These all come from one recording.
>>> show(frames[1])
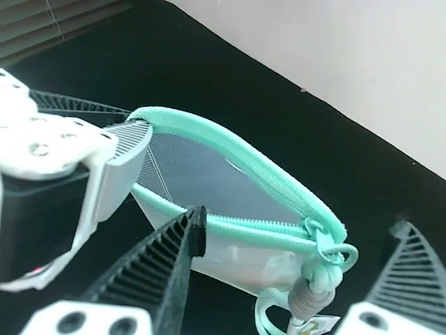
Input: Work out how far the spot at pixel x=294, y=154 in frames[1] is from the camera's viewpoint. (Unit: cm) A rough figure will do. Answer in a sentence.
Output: The distance between the lens and the spot at pixel x=294, y=154 in frames[1] is 41cm.
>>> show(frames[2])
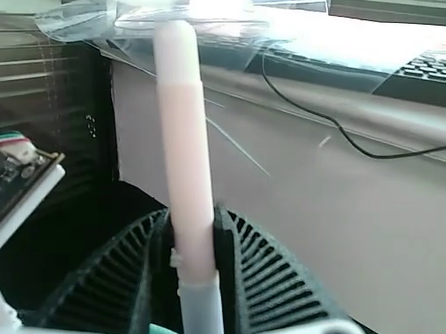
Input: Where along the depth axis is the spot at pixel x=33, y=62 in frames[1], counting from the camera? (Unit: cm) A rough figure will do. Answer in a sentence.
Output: Along the camera's viewing axis, the spot at pixel x=33, y=62 in frames[1] is 49cm out.
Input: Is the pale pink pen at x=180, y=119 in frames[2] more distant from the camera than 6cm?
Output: yes
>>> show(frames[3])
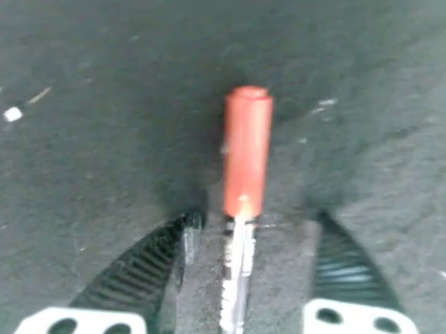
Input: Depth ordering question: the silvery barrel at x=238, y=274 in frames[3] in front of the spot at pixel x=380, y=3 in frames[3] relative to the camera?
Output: no
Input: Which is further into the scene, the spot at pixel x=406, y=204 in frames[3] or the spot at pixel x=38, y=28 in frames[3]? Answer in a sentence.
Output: Of the spot at pixel x=406, y=204 in frames[3] and the spot at pixel x=38, y=28 in frames[3], the camera is farther from the spot at pixel x=406, y=204 in frames[3].
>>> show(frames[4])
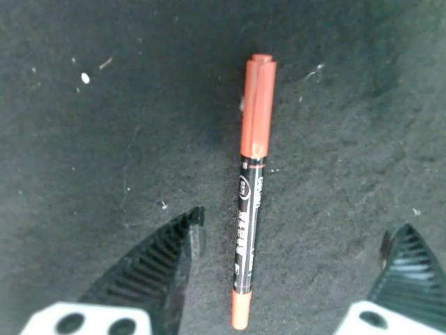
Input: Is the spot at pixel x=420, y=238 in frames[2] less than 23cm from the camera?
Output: no
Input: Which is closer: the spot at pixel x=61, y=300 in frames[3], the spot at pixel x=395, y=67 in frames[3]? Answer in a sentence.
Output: For the spot at pixel x=61, y=300 in frames[3] versus the spot at pixel x=395, y=67 in frames[3], closer to the camera is the spot at pixel x=395, y=67 in frames[3].
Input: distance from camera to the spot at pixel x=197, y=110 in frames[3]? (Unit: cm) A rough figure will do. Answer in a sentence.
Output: From the lens, the spot at pixel x=197, y=110 in frames[3] is about 11cm away.
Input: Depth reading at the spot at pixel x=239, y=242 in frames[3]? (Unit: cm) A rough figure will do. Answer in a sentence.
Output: Along the camera's viewing axis, the spot at pixel x=239, y=242 in frames[3] is 11cm out.
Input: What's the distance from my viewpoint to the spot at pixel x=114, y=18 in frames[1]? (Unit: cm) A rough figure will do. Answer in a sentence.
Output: The depth of the spot at pixel x=114, y=18 in frames[1] is 55cm.
